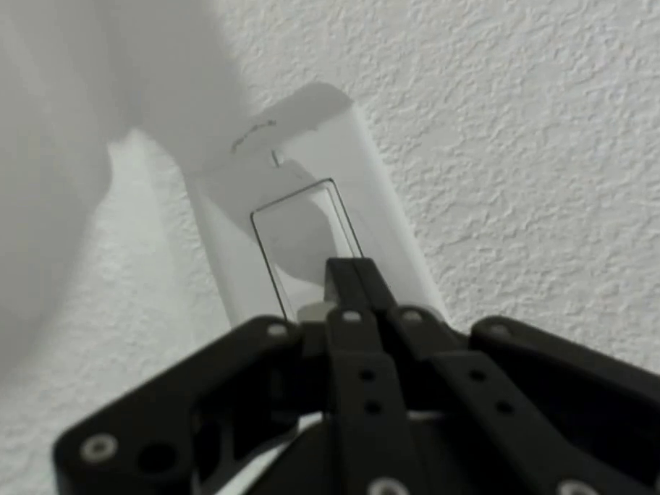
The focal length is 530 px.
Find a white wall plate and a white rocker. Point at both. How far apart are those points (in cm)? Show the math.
White wall plate: at (394, 213), depth ≈ 18.7 cm
White rocker: at (292, 241), depth ≈ 19.6 cm
Difference in the image plane ≈ 3.7 cm
Depth difference = 19.6 - 18.7 = 0.9 cm
Distance = √(difference in the image plane² + depth difference²) = √(3.7² + 0.9²) = 3.8 cm
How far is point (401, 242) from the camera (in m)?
0.185
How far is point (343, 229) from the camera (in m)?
0.191
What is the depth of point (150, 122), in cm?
22.5
